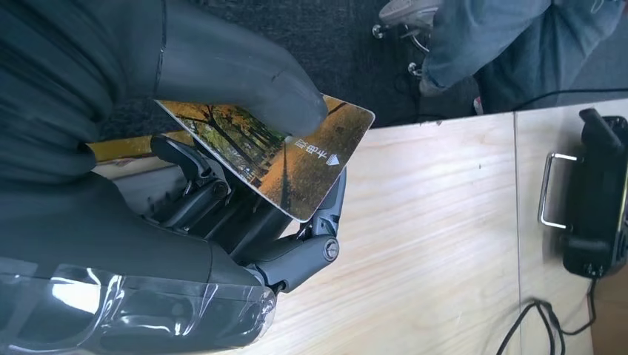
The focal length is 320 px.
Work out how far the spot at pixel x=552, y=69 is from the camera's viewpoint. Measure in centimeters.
~87.5 centimeters
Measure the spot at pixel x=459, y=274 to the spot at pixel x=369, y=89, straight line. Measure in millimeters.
~954 millimeters
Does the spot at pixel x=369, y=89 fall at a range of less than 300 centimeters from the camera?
yes
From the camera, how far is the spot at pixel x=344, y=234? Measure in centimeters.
~24.2 centimeters
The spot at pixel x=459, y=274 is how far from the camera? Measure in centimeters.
~31.2 centimeters
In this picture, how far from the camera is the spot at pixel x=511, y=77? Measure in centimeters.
~91.2 centimeters
